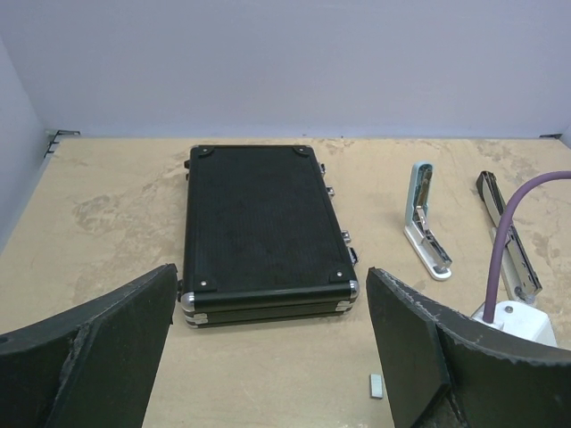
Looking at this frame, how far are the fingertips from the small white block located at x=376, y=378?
0.309 m
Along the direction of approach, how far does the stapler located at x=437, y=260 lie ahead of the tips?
0.205 m
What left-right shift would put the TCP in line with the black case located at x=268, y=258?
left by 0.018 m
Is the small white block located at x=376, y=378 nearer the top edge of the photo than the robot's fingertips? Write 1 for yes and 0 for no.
0
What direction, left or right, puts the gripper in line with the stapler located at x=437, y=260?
right
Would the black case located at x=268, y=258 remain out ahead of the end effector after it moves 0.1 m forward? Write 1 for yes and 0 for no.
1
